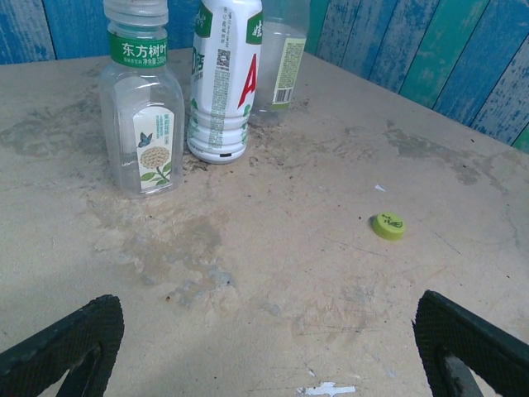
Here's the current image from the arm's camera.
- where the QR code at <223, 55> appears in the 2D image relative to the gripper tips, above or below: Above.
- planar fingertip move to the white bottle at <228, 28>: 3.3 centimetres to the left and 7.8 centimetres up.
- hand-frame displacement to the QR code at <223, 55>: 3.9 centimetres to the left, 5.7 centimetres up and 23.5 centimetres forward.
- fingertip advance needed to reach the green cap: 19.7 centimetres.
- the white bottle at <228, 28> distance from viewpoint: 26.6 centimetres.
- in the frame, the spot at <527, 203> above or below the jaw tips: Above.
